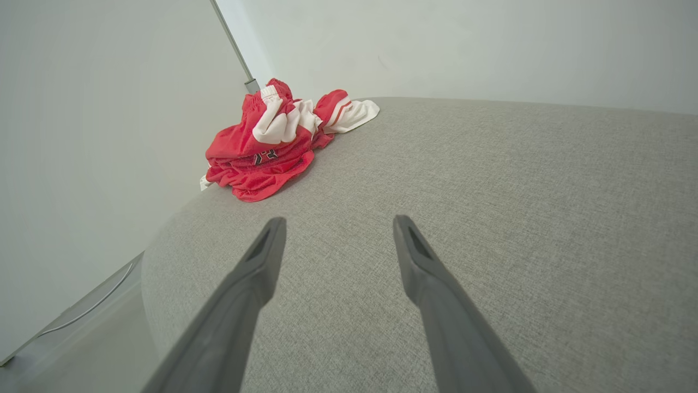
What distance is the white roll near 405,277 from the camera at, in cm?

not in view

Give the depth of the garment near 272,144 relative to the camera. Use cm.

31.9

